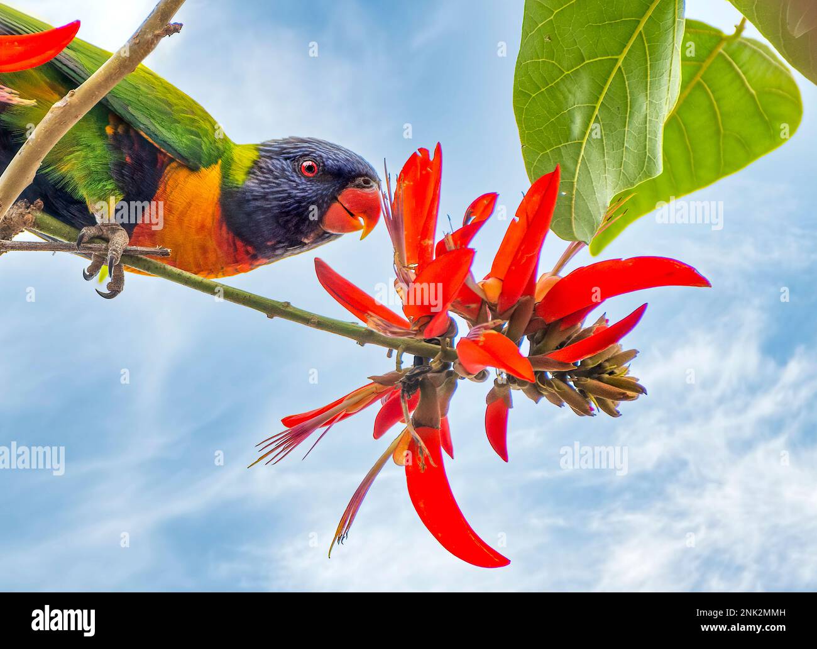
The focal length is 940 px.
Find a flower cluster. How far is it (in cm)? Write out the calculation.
Position in the image: (485, 340)
Opposite edges: (335, 539), (570, 245)
Size in pixels = sqrt((570 - 335)^2 + (539 - 245)^2) = 376 px
Physical size ≈ 13.0 cm
Depth = focal length * physical size / size in pixels = 940 * 13.0 / 376 = 32.5 cm
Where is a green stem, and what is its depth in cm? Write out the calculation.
Position in the image: (255, 300)
Opposite edges: (32, 229), (454, 360)
Size in pixels = sqrt((454 - 32)^2 + (360 - 229)^2) = 442 px
Physical size ≈ 14.1 cm
Depth = focal length * physical size / size in pixels = 940 * 14.1 / 442 = 30.0 cm
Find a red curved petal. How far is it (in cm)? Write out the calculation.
Position in the image: (613, 283)
Opposite edges: (538, 304), (691, 266)
Size in pixels = sqrt((691 - 538)^2 + (304 - 266)^2) = 158 px
Physical size ≈ 5.3 cm
Depth = focal length * physical size / size in pixels = 940 * 5.3 / 158 = 31.5 cm
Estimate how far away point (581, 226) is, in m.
0.338
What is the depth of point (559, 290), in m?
0.323
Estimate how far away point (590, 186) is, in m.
0.341
